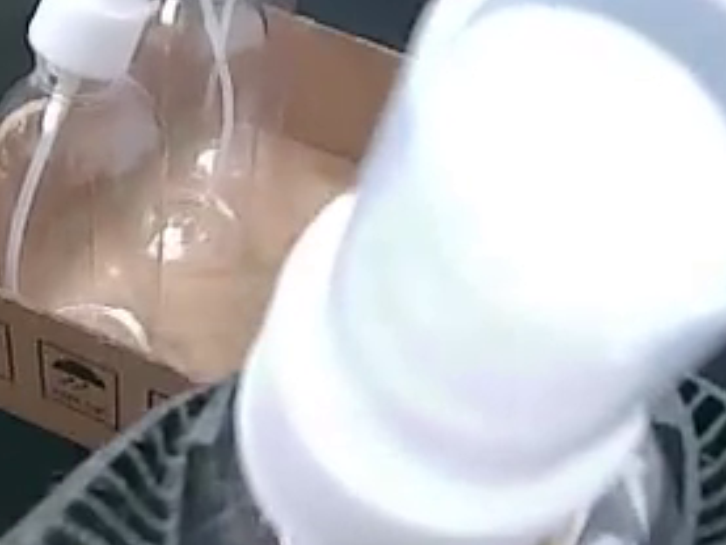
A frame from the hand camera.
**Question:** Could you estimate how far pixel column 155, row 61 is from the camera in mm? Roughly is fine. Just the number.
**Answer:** 325

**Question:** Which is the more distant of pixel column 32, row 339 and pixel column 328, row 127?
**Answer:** pixel column 328, row 127

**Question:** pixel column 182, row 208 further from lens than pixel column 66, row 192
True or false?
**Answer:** true

